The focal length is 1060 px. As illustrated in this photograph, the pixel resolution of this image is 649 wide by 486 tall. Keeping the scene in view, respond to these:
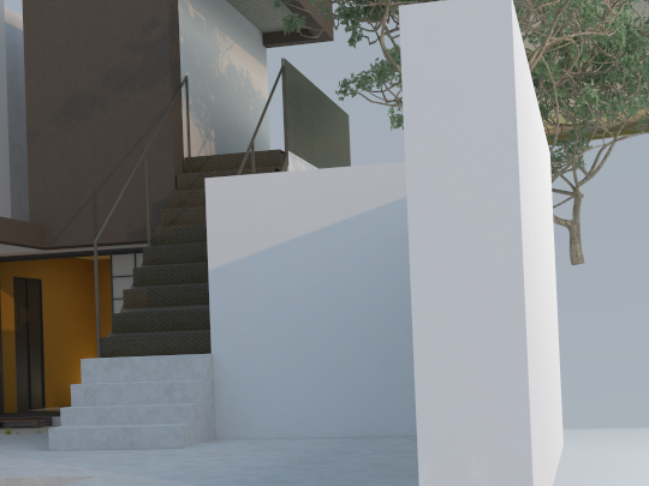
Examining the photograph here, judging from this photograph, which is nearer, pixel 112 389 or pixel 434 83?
pixel 434 83

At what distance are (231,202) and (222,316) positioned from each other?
0.98m

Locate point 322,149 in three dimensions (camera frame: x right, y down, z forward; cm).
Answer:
(-2, -116, 1332)

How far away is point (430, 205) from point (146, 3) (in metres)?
7.98

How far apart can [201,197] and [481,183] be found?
6947 millimetres

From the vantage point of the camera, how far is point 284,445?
8.13 metres

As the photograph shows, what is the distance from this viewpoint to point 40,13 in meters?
12.1

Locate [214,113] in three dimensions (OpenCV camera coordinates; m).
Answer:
(-1.33, -1.56, 12.98)

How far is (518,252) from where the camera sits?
450cm

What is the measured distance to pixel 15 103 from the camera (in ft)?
50.5

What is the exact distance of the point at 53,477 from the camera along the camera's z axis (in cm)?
671

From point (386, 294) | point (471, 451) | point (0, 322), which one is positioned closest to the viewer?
point (471, 451)

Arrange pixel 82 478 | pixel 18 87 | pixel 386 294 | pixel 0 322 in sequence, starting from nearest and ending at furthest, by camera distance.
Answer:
1. pixel 82 478
2. pixel 386 294
3. pixel 0 322
4. pixel 18 87

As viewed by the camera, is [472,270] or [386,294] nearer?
[472,270]

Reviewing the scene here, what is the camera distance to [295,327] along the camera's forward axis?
8.88 m

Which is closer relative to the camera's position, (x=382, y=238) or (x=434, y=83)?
(x=434, y=83)

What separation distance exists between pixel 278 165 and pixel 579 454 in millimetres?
5415

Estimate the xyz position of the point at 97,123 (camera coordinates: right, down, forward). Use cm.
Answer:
(-250, -132, 1184)

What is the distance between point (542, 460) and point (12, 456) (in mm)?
4607

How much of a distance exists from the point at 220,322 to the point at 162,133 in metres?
3.30

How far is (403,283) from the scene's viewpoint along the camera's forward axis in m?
8.69

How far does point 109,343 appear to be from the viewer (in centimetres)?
948

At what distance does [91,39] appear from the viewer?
11.9 m
